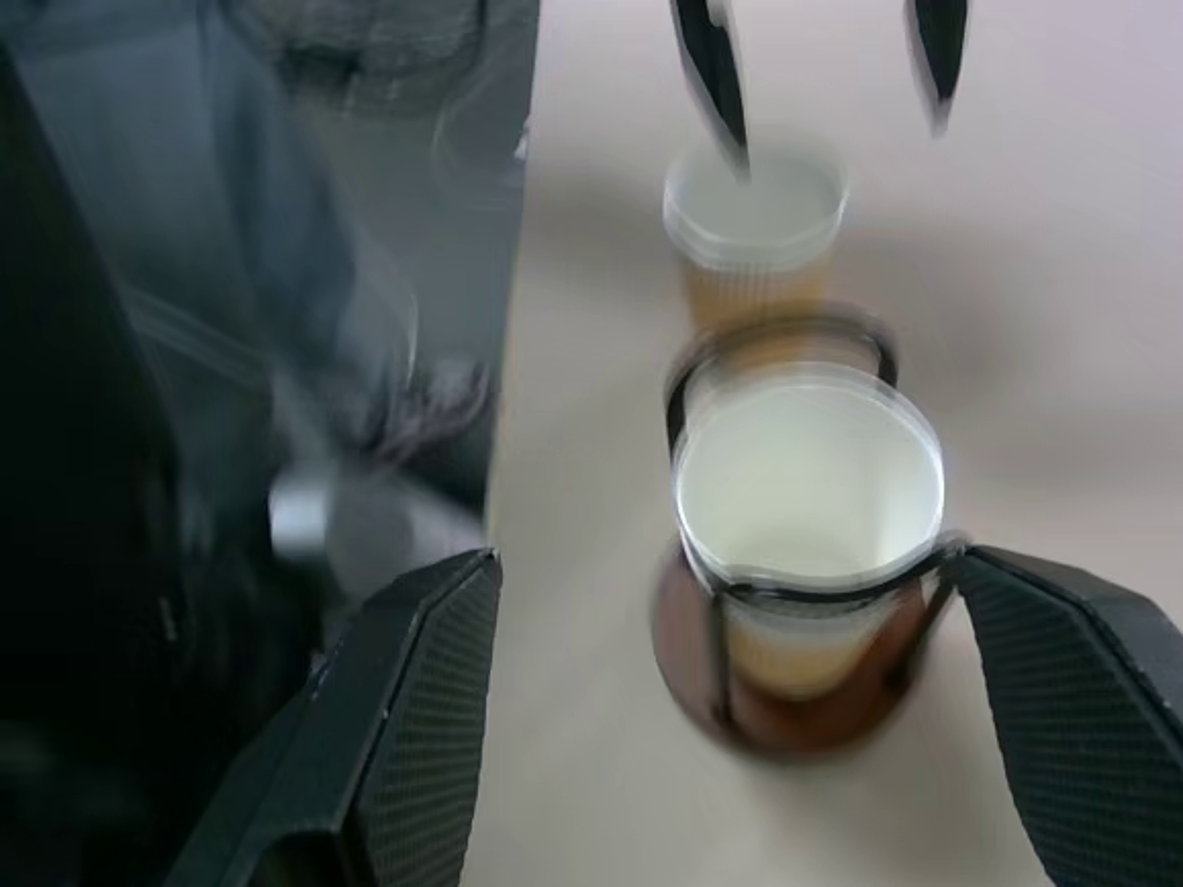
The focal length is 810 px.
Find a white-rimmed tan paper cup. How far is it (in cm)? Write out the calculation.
Pixel: (756, 264)
Opposite edges: (675, 245), (844, 203)
Size in pixels = √((844 − 675)² + (245 − 203)²) = 174 px
Real size ≈ 7.0 cm
Depth = focal length × real size / size in pixels = 810 × 7.0 / 174 = 32.6 cm
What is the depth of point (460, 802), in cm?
8.1
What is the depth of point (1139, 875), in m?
0.07
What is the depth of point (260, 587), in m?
0.42
